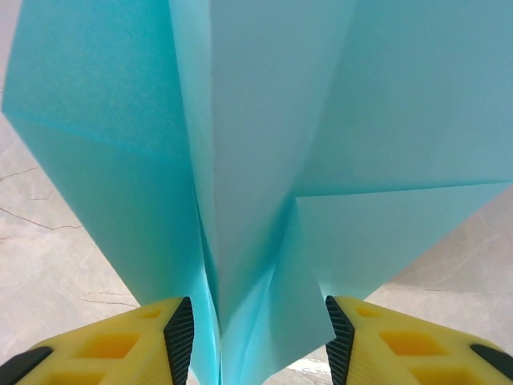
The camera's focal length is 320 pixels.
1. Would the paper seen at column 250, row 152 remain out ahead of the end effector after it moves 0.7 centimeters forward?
Yes
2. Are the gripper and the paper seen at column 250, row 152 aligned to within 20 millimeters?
No
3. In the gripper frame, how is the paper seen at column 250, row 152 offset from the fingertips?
0.2 centimeters left; 4.3 centimeters up; 1.8 centimeters forward
